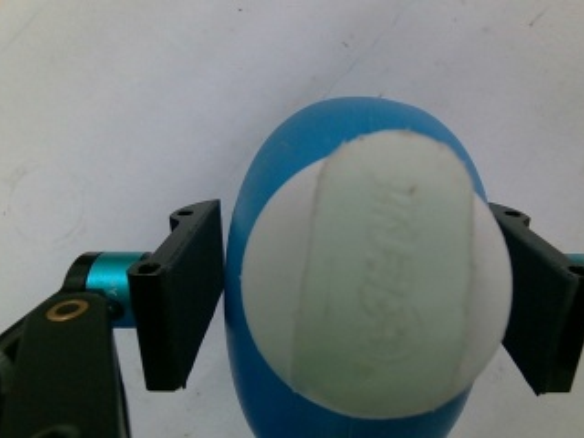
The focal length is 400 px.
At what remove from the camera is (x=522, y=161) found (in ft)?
0.738

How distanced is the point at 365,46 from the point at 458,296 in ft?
0.692

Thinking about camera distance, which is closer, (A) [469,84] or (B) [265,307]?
(B) [265,307]

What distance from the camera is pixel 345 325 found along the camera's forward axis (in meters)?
0.065

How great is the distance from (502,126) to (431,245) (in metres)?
0.201

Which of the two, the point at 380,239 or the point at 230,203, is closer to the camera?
the point at 380,239

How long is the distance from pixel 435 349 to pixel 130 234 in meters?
0.218

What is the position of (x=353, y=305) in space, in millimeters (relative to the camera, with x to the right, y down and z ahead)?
(10, 14, 65)

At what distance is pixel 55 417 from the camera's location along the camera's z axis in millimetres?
53

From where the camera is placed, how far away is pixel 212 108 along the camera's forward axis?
24.5cm

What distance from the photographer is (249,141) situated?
24.2 centimetres

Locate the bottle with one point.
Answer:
[323, 128]

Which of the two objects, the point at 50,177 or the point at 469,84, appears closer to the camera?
the point at 469,84

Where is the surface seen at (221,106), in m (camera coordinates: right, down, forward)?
(-0.043, -0.069, 0.245)

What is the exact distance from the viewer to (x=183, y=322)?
3.45 inches

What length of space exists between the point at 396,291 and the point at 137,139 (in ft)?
0.736

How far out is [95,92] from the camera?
25.4cm

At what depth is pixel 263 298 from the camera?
71 mm
